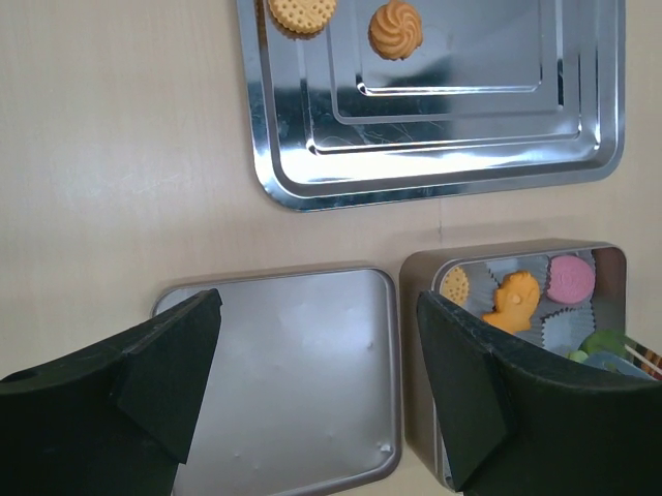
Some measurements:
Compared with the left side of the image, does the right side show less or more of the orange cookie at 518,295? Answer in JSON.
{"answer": "more"}

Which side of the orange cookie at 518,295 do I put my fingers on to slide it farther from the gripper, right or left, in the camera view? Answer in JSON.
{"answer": "left"}

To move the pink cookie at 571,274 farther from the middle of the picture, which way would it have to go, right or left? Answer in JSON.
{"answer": "right"}

